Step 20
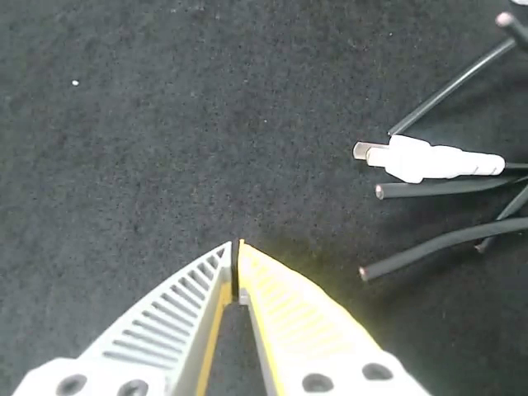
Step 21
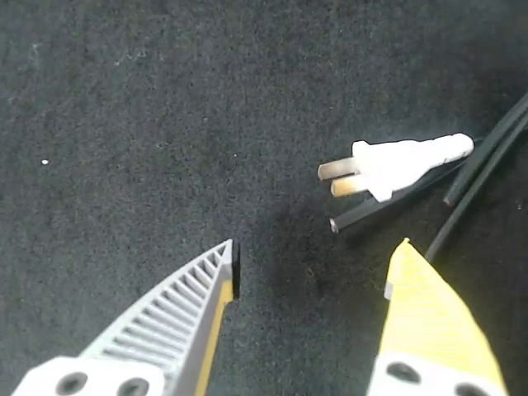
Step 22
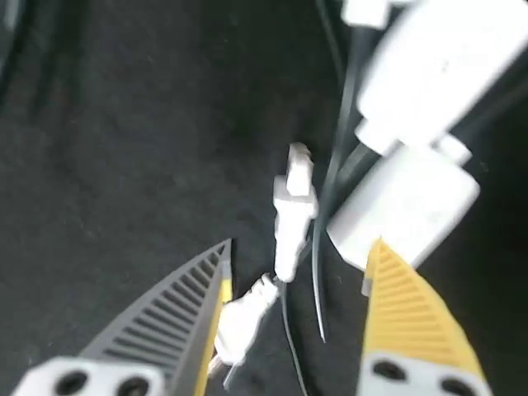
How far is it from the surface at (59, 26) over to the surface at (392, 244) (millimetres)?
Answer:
138 mm
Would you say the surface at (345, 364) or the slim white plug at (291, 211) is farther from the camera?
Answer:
the surface at (345, 364)
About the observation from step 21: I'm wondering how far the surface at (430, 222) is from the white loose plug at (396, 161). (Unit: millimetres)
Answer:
30 mm
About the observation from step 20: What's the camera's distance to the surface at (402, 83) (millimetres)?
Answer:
150 mm
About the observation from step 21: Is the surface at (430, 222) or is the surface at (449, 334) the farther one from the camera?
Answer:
the surface at (430, 222)
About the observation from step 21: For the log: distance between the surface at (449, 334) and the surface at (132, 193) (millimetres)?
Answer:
119 mm
